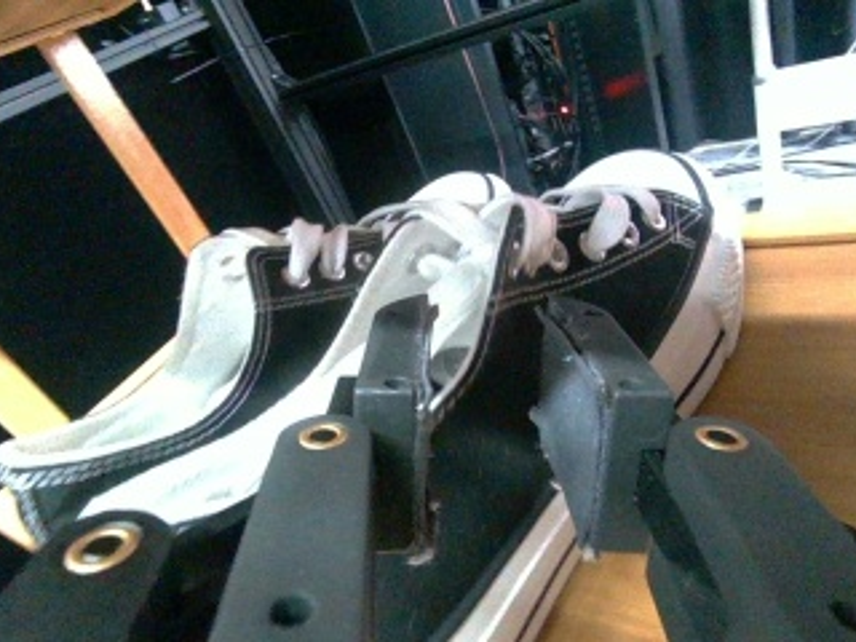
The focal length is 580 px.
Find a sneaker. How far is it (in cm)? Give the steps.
Position in the image: (271, 287)
Edge pixels: (30, 530), (331, 230)
Apparent size = √((331 − 30)² + (530 − 230)²) = 425 px
True size ≈ 12.6 cm
Distance = focal length × true size / apparent size = 580 × 12.6 / 425 = 17.2 cm
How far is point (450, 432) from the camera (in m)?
0.123
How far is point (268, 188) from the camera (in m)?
1.354
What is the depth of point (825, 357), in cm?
17.4
